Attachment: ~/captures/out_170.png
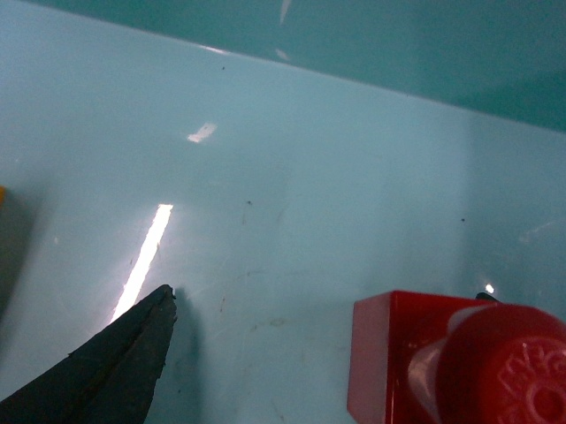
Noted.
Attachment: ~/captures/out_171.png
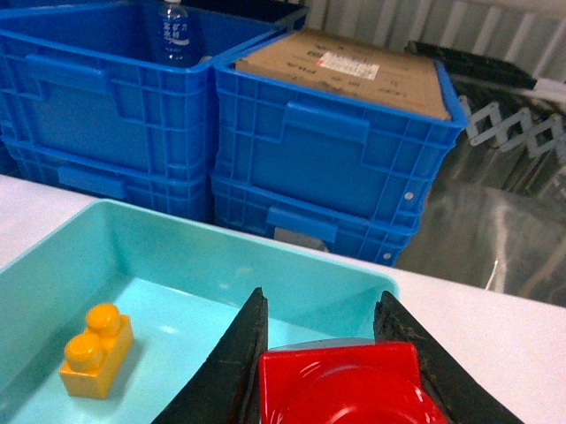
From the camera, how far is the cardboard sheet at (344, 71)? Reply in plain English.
Depth: 55.0 cm.
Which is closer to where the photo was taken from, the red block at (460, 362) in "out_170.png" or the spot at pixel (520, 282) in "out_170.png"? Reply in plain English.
The red block at (460, 362) in "out_170.png" is nearer the lens.
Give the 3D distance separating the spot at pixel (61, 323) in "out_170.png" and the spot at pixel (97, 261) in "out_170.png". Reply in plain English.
The distance is about 2.0 cm.
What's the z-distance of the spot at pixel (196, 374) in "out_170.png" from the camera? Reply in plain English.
I'd estimate 9.9 cm.
